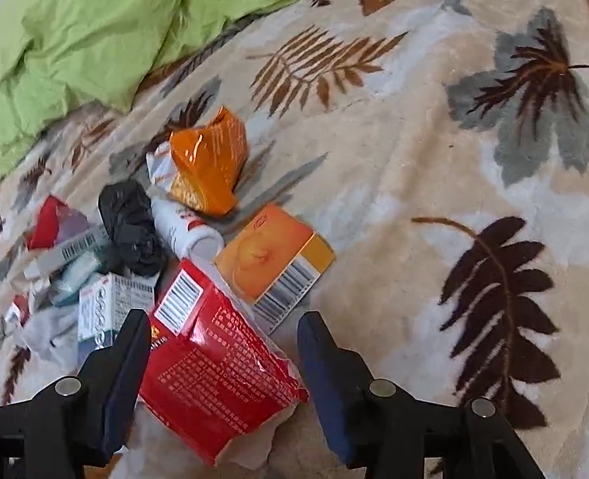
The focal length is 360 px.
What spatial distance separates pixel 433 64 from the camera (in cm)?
20.9

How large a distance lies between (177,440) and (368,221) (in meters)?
0.159

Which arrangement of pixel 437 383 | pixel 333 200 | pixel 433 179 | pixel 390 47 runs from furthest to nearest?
pixel 390 47, pixel 333 200, pixel 433 179, pixel 437 383

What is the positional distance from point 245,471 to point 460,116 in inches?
9.09

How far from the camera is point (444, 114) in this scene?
0.202 metres

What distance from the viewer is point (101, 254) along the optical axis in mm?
216

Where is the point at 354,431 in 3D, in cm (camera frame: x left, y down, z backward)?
(-1.5, 4.3, -7.3)

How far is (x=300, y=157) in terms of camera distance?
9.67 inches

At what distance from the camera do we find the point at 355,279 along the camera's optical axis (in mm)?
180

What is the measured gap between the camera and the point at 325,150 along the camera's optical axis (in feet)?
0.785

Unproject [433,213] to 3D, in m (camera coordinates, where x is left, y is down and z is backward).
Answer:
(-0.074, -0.013, -0.179)

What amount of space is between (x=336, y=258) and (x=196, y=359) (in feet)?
0.297

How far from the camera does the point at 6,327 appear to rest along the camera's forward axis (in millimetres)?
305

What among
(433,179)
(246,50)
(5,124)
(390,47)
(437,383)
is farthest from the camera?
(5,124)

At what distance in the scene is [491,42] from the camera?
21.4cm

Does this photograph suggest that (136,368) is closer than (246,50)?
Yes

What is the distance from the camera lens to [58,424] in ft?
0.182

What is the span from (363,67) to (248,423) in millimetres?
265

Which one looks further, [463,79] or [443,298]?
[463,79]

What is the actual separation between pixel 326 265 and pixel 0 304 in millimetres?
403

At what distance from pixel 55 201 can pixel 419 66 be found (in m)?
0.305

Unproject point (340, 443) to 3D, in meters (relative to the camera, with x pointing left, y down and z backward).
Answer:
(-0.013, 0.048, -0.074)

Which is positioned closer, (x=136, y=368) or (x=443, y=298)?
(x=136, y=368)
